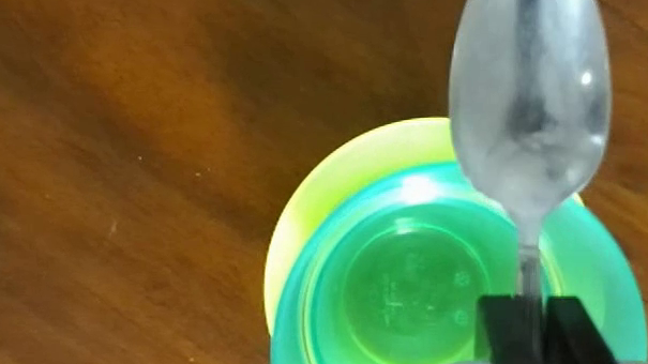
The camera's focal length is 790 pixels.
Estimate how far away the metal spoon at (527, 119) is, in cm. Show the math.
Real span ≈ 3.5 cm
Opposite edges: (451, 119), (609, 119)
Apparent span = 609 - 451 = 158 px
Distance = focal length × real span / apparent span = 790 × 3.5 / 158 = 17.5 cm
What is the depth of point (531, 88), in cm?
17.1
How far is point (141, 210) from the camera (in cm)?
31.3
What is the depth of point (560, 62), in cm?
17.0
